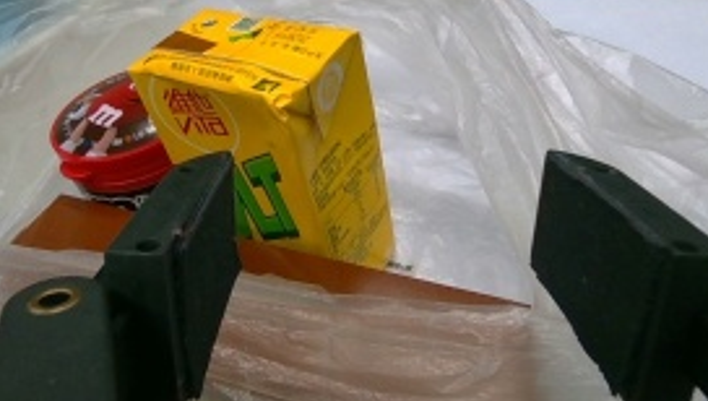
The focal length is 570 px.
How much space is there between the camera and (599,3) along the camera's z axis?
36.3cm

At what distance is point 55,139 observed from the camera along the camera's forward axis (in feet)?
0.71

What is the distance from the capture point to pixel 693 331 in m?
0.07

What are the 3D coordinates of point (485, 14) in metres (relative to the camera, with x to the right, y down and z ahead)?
(0.048, -0.068, 0.205)

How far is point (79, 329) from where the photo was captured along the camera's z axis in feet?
0.20

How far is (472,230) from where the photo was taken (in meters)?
0.24

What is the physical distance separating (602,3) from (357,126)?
0.860ft

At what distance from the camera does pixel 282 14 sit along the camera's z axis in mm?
273

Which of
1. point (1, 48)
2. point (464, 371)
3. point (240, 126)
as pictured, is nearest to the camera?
point (464, 371)

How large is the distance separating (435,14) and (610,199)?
161 millimetres

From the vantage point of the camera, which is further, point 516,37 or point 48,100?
point 48,100

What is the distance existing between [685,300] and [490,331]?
0.06 metres

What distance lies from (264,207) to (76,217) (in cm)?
7.8

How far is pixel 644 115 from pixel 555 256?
0.322ft

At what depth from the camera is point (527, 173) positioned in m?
0.17

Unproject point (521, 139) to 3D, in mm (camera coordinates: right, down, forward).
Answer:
(52, -19, 177)

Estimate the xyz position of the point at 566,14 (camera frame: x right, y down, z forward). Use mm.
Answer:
(136, -120, 361)

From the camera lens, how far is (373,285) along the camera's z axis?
0.17 m

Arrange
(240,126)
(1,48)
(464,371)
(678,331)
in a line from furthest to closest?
1. (1,48)
2. (240,126)
3. (464,371)
4. (678,331)

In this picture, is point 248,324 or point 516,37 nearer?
point 248,324

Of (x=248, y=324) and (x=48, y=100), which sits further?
(x=48, y=100)

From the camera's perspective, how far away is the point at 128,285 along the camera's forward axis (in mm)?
69

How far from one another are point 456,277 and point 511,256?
0.02 metres
